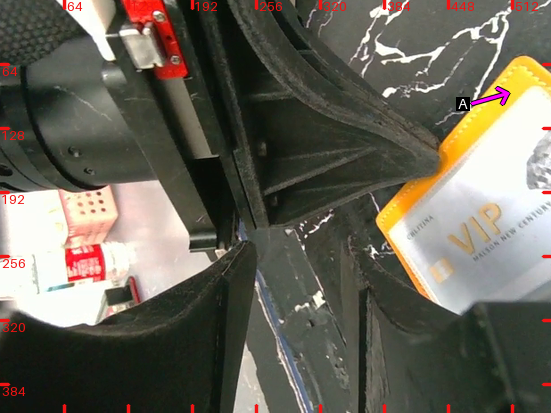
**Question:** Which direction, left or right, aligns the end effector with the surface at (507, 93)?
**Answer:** right

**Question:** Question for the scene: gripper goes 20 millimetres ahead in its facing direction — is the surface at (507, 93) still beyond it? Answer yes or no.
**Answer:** yes

